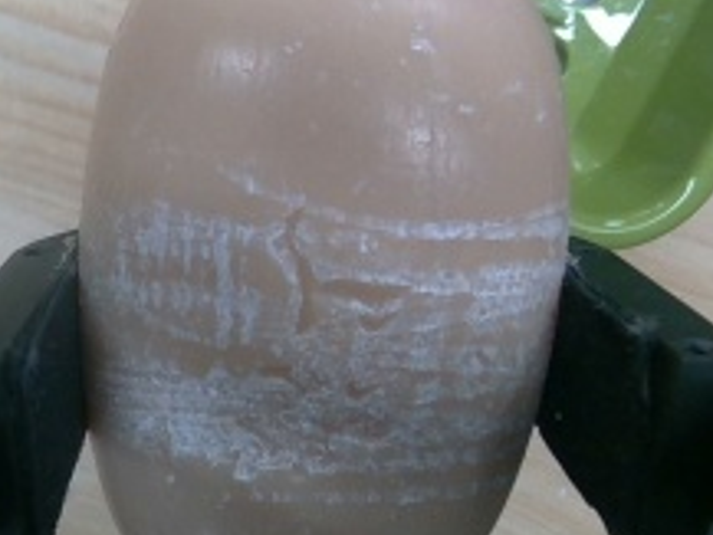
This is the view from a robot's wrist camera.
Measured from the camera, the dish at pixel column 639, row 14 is 151 mm away.
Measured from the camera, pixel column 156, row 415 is 77 mm away.
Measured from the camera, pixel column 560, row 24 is 151 mm away.
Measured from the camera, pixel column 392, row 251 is 71 mm away.
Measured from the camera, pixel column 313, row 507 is 78 mm away.
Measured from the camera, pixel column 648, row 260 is 176 mm away.
